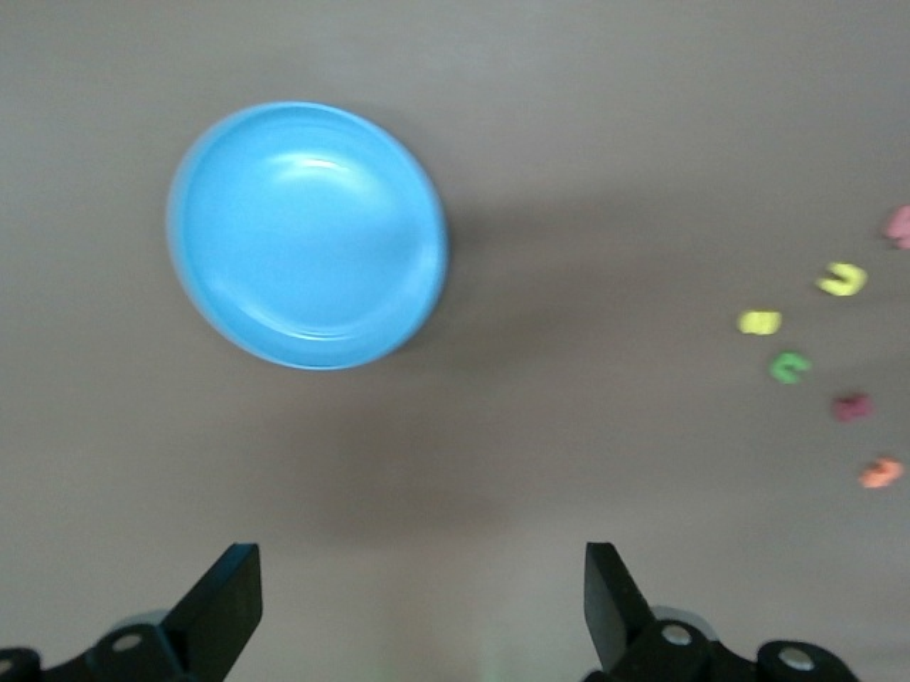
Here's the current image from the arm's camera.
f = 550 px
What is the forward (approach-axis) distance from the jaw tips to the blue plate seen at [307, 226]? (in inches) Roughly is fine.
That'd be 10 in.
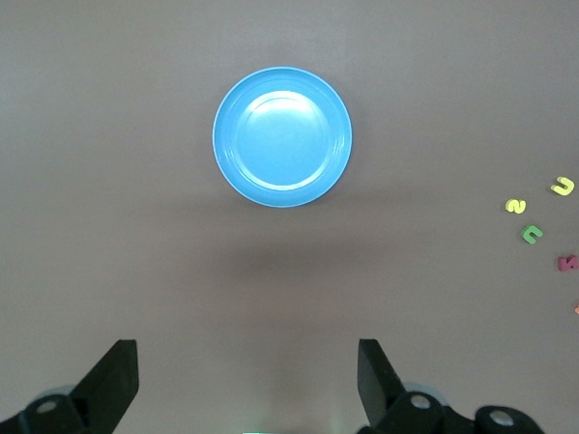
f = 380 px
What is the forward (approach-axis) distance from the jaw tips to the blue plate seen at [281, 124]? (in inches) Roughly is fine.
That'd be 15 in.
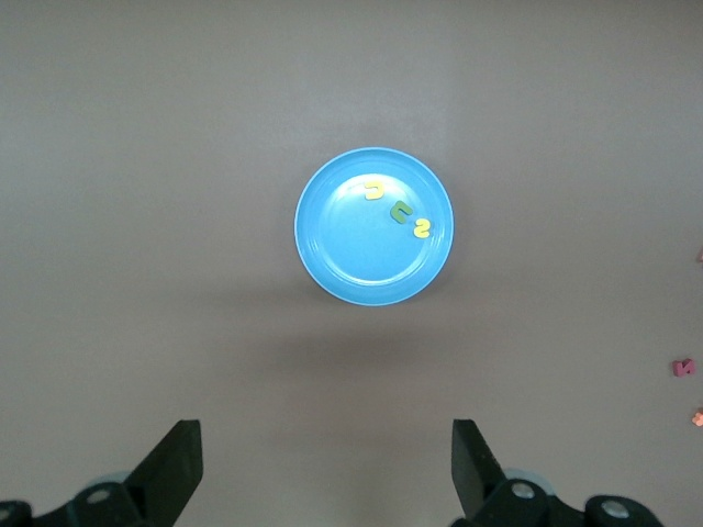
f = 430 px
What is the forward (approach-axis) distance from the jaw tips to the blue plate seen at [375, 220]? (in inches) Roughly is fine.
That'd be 15 in.
